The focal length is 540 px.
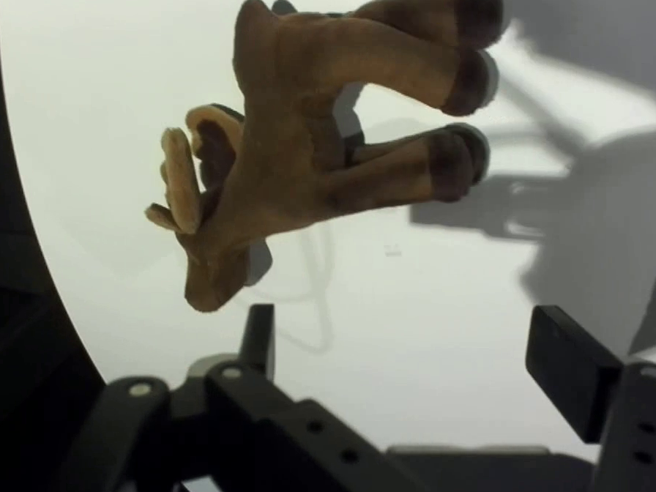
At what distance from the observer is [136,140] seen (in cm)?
35.3

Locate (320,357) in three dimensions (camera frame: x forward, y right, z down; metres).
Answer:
(0.400, -0.006, 0.084)

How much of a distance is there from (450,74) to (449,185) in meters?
0.048

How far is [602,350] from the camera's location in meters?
0.133

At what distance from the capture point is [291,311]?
38.4 centimetres

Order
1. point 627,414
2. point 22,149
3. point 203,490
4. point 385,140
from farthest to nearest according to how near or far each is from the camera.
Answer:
point 203,490
point 22,149
point 385,140
point 627,414

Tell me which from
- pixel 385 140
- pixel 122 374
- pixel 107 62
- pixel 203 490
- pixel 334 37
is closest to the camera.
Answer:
pixel 334 37

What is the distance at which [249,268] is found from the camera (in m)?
0.339

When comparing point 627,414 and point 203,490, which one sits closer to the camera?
point 627,414

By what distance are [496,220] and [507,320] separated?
0.070 m

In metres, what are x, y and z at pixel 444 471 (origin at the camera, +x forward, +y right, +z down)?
(0.091, 0.020, 0.038)

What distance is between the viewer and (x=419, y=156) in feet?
0.792

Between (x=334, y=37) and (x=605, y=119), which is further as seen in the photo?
(x=605, y=119)

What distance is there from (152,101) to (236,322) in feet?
0.560

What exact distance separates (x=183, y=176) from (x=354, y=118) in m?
0.098

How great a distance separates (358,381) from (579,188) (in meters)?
0.206

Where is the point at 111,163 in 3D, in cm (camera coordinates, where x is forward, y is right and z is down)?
(36.9, -15.1, -5.7)

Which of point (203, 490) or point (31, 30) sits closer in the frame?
point (31, 30)

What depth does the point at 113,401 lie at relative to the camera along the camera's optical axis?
104 mm

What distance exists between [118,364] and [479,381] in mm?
316

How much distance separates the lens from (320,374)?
0.409 metres

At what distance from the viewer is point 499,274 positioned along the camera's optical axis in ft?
1.050

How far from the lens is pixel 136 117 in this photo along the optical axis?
13.53 inches
